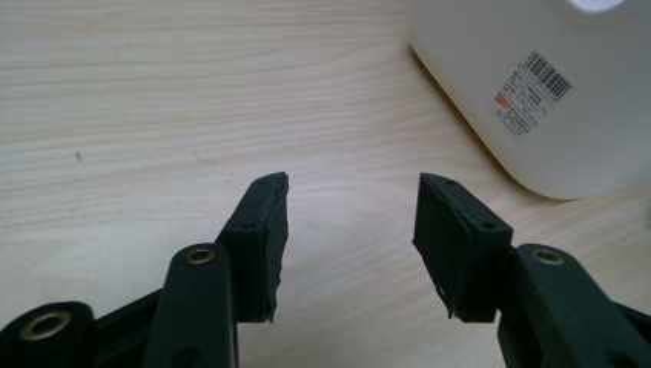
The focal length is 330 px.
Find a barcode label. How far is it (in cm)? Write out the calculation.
Pixel: (536, 66)
Edges: (528, 59), (563, 94)
Apparent size = √((563 − 528)² + (94 − 59)²) = 49 px
Actual size ≈ 2.2 cm
Distance = focal length × actual size ÷ apparent size = 330 × 2.2 ÷ 49 = 14.8 cm
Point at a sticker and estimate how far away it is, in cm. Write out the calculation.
Pixel: (536, 88)
Edges: (503, 120), (555, 68)
Apparent size = √((555 − 503)² + (120 − 68)²) = 74 px
Actual size ≈ 3.3 cm
Distance = focal length × actual size ÷ apparent size = 330 × 3.3 ÷ 74 = 14.7 cm
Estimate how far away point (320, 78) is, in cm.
21.3
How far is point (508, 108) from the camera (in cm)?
16.7
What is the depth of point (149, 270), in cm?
13.0
